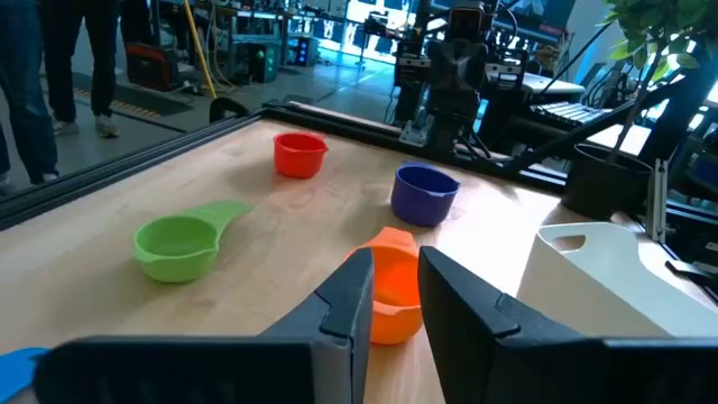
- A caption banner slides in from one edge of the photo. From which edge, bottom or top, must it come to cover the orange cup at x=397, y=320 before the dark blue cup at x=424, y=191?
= bottom
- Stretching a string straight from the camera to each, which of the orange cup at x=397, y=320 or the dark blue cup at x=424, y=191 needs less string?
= the orange cup
